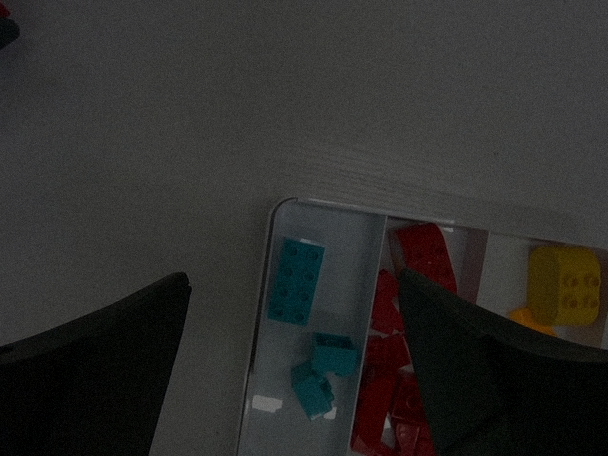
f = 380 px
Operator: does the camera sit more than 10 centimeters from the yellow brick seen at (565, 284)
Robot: yep
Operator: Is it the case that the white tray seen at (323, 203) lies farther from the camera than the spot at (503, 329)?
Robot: yep
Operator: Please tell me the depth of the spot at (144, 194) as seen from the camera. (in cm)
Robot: 30.4 centimeters or so.
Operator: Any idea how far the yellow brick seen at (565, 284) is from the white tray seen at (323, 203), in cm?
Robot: Just about 19.0 centimeters.
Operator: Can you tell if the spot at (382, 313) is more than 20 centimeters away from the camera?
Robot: yep
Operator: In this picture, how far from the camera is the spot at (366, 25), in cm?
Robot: Close to 29.9 centimeters.
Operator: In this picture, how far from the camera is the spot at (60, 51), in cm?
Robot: About 29.3 centimeters from the camera.
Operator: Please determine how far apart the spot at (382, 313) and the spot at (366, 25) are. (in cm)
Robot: They're about 23.0 centimeters apart.
